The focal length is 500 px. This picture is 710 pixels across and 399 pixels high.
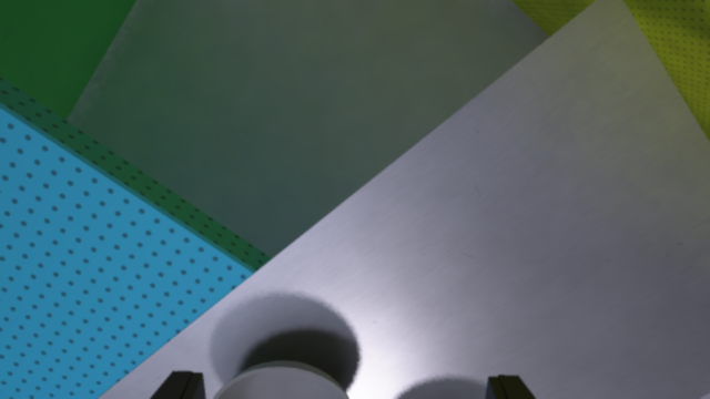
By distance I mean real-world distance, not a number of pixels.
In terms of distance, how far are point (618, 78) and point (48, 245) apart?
0.363 metres

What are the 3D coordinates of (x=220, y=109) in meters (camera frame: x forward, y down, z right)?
(1.031, -0.188, -0.280)

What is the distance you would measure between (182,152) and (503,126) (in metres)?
0.904

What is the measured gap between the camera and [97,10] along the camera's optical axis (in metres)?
0.829

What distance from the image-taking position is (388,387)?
36.4cm

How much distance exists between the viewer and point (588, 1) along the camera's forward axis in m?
0.628

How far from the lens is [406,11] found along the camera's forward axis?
3.143ft

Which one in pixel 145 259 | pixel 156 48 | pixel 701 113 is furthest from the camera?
pixel 156 48

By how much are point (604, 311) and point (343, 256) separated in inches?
7.20

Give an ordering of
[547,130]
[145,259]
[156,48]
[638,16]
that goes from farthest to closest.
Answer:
[156,48] → [638,16] → [145,259] → [547,130]

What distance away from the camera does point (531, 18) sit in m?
0.948

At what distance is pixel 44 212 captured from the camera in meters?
0.312

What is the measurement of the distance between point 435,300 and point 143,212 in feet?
0.651

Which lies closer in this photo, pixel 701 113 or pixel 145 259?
pixel 145 259

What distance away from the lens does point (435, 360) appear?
355 millimetres

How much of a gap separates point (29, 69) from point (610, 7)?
80.7 cm

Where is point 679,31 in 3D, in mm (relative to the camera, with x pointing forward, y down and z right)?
(503, -170, 329)

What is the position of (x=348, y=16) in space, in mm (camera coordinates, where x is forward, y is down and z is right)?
(961, -356, -12)

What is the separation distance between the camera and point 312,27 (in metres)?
0.969

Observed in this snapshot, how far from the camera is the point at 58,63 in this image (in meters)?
0.831

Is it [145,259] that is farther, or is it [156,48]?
[156,48]

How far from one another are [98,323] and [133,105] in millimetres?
792

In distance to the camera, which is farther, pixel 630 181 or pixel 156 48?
pixel 156 48
